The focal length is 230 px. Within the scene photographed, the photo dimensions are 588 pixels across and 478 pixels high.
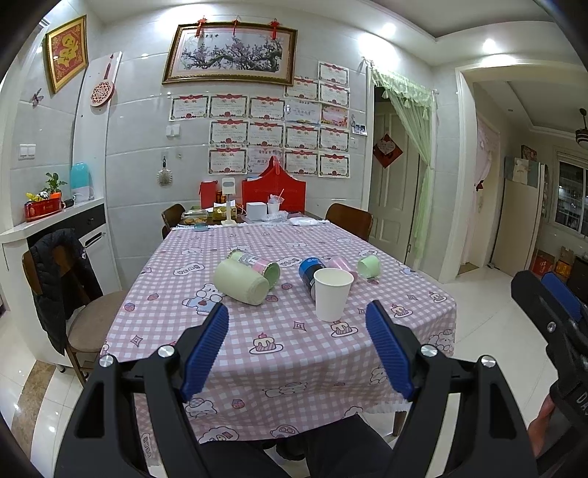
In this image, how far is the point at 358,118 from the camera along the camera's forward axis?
163.7cm

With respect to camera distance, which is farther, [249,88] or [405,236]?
[405,236]

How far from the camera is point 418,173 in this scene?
216.8 cm

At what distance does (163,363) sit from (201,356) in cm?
1.7

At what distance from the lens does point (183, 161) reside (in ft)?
4.444

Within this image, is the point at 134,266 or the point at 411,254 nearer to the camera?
the point at 134,266

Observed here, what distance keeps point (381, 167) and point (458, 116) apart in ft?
3.796

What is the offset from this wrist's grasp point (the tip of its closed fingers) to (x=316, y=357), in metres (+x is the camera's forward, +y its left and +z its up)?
(0.196, -0.032, -0.141)

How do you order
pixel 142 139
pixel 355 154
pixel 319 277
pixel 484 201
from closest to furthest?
pixel 319 277 → pixel 142 139 → pixel 355 154 → pixel 484 201

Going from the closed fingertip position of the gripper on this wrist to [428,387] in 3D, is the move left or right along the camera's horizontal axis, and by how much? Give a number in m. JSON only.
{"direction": "right", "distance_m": 0.044}

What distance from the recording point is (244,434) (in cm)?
30.5

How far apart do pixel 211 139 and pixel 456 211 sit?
7.575 ft

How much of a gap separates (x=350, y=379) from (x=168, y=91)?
6.025ft

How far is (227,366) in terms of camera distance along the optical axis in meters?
0.294

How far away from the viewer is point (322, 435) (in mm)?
345

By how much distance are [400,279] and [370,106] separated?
170.3 centimetres

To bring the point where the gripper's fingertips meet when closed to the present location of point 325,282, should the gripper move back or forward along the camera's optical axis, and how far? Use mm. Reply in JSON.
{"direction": "forward", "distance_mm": 264}

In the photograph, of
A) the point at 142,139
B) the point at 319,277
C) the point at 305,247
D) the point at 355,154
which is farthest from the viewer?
the point at 355,154

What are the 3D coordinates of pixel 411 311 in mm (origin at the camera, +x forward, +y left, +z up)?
(447, -259, -145)

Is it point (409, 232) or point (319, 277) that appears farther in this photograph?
point (409, 232)

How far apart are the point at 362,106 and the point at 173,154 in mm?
1540

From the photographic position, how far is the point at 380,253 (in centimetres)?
79.2

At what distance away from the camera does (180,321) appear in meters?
0.378

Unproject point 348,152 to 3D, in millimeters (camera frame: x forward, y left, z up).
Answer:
(1711, -432, 764)

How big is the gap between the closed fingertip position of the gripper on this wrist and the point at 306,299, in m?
0.372

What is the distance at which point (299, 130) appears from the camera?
153.6cm

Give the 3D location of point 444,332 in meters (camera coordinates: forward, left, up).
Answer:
(0.451, -0.373, -0.218)
